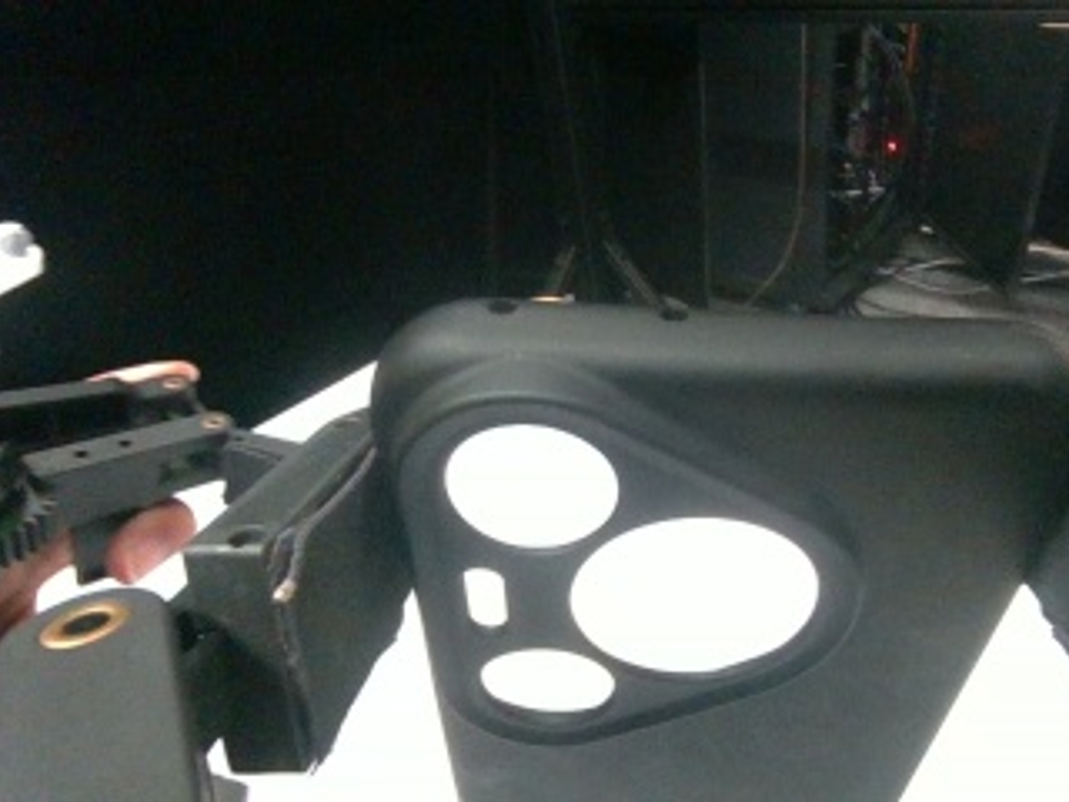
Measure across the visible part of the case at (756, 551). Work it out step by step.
Actual size: about 7.0 cm
Edges: (412, 551), (1033, 551)
Size in pixels = 1033 - 412 = 621 px
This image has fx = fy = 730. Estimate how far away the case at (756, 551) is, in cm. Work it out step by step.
Depth = focal length * actual size / size in pixels = 730 * 7.0 / 621 = 8.2 cm
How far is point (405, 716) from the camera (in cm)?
33.0
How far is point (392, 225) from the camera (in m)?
1.28
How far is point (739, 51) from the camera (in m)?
1.33
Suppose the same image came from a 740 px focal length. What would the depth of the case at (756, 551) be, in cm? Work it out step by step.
Depth = focal length * actual size / size in pixels = 740 * 7.0 / 621 = 8.3 cm
